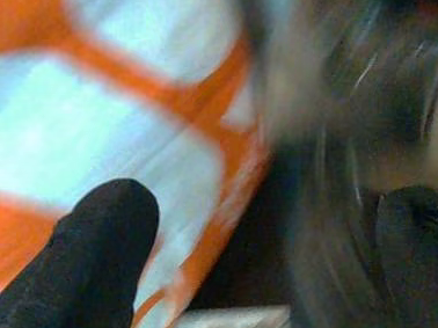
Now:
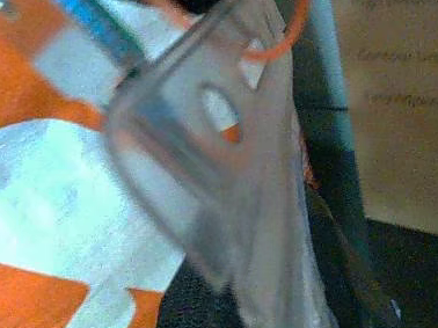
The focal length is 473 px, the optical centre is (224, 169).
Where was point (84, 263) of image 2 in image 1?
[63, 197]
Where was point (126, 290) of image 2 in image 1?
hidden
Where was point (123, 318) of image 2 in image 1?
hidden
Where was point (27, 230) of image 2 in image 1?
[13, 160]
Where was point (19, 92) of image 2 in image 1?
[10, 26]
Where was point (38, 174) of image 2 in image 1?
[25, 107]
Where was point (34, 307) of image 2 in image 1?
[16, 237]
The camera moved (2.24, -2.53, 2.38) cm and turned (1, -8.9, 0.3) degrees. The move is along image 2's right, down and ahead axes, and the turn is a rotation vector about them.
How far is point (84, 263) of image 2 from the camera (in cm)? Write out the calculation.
In image 1: (63, 197)
Lens distortion: small
Corrected for the turn = (63, 197) rotated by (-1, 8.9, -0.3) degrees = (141, 205)
Parallax in y = 205 − 263 = -58 px
Pixels from centre = 205 − 169 = 36 px
Depth = (focal length × move down − pixels from centre × move ahead) / parallax = (473 × (-2.53) − 36 × 2.38) / (-58) = (-1196.69 − 85.68) / (-58) = -1282.37 / (-58) = 22.1 cm
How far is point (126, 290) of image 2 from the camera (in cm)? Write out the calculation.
In image 1: hidden, so can't triangulate
Estimated depth ≈ 23.7 cm
